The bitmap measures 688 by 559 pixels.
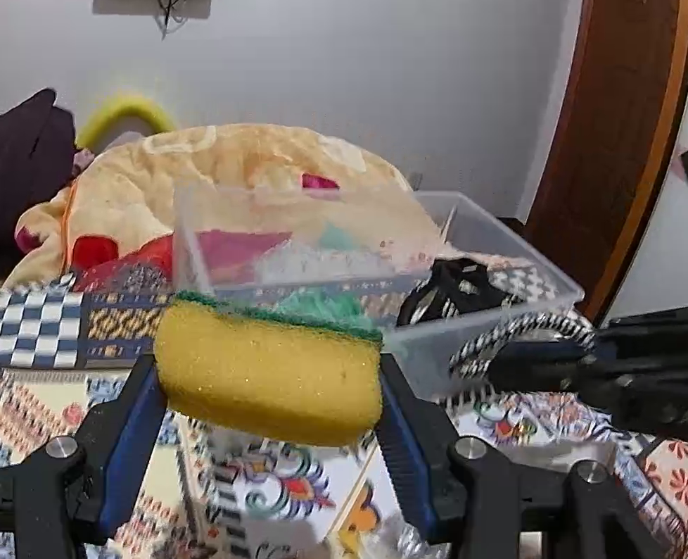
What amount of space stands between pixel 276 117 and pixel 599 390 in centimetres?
162.8

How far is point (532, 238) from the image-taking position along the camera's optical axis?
2434mm

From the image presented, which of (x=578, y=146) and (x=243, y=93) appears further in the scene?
(x=578, y=146)

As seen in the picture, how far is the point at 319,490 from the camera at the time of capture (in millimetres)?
204

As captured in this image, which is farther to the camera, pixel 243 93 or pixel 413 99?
pixel 413 99

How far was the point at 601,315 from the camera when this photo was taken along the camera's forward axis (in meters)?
1.406

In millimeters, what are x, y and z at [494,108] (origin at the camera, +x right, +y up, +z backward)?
(792, 840, -1995)

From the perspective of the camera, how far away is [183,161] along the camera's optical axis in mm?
755

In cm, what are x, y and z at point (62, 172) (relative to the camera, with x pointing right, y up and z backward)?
(-52.7, 20.0, -67.5)

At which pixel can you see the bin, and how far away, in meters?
(478, 250), 0.372 meters

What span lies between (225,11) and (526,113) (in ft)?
5.422

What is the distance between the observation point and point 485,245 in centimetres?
36.5

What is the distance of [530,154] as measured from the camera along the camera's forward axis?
2.290 metres

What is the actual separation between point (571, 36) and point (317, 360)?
2.622 metres

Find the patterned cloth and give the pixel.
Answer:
(13, 320)

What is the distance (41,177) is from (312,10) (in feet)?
3.967

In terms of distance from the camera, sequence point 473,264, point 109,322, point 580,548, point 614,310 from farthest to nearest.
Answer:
point 614,310 > point 473,264 > point 109,322 > point 580,548

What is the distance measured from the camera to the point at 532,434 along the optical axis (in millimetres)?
263

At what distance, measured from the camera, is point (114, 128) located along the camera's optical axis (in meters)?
1.310
